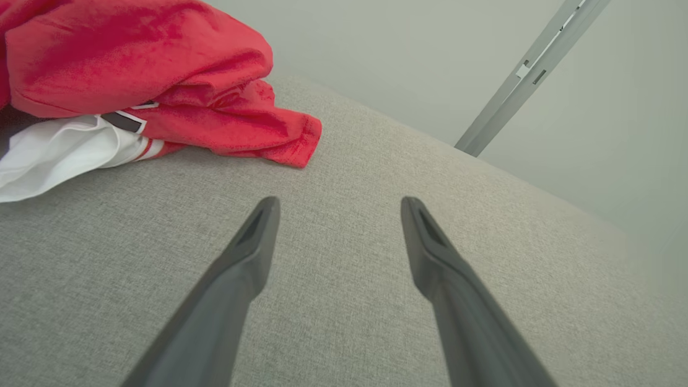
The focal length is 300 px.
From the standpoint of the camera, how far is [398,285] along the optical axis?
0.238 metres

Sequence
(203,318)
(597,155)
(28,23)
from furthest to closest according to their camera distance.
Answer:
(597,155) → (28,23) → (203,318)

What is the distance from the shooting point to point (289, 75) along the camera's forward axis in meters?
0.442

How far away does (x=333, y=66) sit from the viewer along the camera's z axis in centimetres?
72.3

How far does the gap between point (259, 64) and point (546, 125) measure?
0.777 m

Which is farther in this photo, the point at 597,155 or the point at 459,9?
the point at 597,155

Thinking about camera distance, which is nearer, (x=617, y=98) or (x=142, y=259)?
(x=142, y=259)

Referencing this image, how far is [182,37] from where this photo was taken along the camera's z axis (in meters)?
0.198

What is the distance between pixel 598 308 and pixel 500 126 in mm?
557

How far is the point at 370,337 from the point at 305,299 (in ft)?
0.164

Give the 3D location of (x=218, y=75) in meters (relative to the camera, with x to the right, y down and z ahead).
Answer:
(-0.089, -0.084, 0.207)

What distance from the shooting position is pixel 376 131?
410 millimetres

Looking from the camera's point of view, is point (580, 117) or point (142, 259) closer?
point (142, 259)

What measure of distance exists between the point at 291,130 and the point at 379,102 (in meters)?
0.547

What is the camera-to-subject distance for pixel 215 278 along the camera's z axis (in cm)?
6.8

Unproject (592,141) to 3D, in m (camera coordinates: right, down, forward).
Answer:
(0.633, -0.133, 0.772)

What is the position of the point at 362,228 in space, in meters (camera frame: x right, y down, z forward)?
(0.016, 0.030, 0.263)

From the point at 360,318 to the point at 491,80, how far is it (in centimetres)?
69.6

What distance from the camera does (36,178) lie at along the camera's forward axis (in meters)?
0.162

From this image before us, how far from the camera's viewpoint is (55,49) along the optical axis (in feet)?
0.493

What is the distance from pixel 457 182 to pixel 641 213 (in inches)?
34.70

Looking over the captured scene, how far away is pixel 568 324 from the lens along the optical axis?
0.283 meters

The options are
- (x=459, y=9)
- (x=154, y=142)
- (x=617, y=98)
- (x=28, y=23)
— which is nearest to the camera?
(x=28, y=23)
